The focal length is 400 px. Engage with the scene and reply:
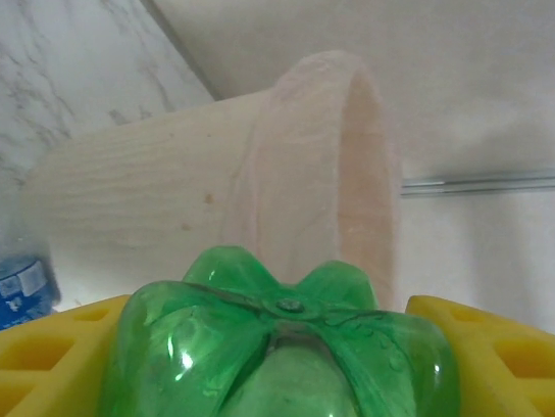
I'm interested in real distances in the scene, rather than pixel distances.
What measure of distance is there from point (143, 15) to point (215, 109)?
0.30 metres

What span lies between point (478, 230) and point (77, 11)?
31.98 inches

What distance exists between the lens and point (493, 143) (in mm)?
751

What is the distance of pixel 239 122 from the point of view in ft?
0.90

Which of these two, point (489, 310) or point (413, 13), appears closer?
point (413, 13)

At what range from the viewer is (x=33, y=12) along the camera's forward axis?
37.0 cm

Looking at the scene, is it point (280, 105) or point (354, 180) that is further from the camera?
point (354, 180)

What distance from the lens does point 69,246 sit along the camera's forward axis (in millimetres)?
313

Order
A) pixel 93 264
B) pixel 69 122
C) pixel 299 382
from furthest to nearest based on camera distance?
pixel 69 122 → pixel 93 264 → pixel 299 382

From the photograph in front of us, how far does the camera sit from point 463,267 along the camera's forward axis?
82.5 centimetres

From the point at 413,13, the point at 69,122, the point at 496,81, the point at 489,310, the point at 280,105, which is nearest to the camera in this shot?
the point at 280,105

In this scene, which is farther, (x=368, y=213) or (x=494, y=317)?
(x=368, y=213)

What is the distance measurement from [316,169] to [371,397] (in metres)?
0.17

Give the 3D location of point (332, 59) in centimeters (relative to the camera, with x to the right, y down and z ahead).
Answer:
(3.7, -10.1, 26.8)

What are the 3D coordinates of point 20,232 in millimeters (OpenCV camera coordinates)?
(-223, 21, 342)

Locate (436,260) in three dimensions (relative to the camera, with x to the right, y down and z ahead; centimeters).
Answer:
(33.5, 10.8, 85.0)

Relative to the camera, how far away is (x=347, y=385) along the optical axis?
66mm

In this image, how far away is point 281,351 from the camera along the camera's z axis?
69 millimetres

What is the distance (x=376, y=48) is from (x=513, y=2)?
17.6cm

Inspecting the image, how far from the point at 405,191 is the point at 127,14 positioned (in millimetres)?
686

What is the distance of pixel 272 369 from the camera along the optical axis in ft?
0.22

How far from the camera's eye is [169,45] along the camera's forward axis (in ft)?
1.87

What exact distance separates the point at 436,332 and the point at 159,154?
25.2 centimetres
